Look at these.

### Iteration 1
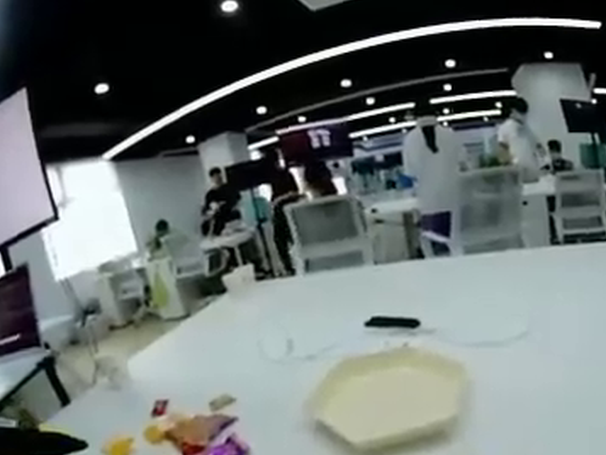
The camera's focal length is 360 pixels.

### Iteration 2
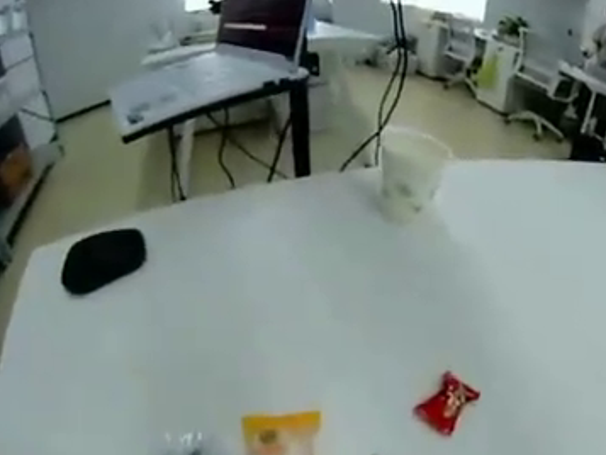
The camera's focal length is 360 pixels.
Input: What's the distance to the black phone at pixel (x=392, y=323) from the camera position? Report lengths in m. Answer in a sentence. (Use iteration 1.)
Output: The black phone at pixel (x=392, y=323) sits about 0.66 meters away.
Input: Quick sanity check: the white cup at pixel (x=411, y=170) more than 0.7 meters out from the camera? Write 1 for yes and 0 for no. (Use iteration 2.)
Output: 0
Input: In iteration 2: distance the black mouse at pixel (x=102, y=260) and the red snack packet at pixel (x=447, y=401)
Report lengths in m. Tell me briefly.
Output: Best guess: 0.33 meters.
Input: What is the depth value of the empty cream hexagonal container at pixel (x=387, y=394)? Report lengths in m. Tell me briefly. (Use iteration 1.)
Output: About 0.44 meters from the camera.
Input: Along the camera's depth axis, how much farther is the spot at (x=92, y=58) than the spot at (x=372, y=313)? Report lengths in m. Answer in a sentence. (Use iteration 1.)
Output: I'd say 2.05 meters.
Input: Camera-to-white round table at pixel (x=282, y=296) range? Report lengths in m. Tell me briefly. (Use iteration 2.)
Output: Around 0.30 meters.
